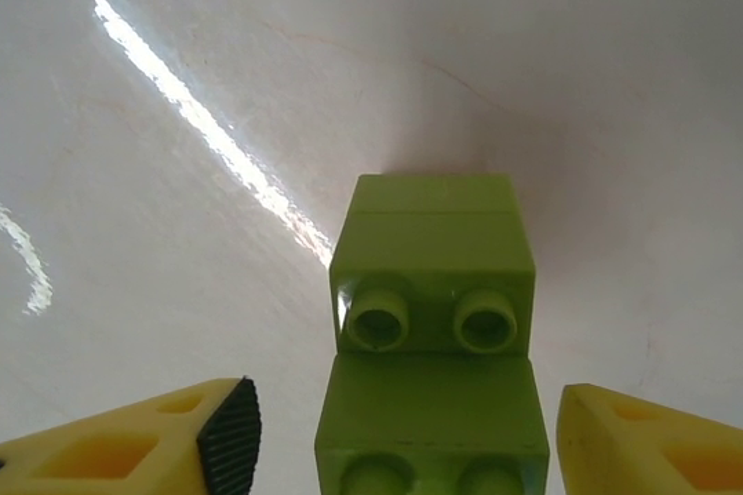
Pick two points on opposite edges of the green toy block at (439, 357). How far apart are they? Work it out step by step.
True size ≈ 3.2 cm
Edge pixels: (335, 357), (528, 357)
Size in the image = 528 - 335 = 193 px
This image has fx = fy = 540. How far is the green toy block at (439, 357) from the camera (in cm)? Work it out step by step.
Distance = focal length * true size / size in the image = 540 * 3.2 / 193 = 9.0 cm
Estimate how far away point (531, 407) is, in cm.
8.2
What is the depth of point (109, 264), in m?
0.177
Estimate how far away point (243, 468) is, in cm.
8.8
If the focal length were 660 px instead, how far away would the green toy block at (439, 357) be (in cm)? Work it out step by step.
Distance = focal length * true size / size in the image = 660 * 3.2 / 193 = 10.9 cm
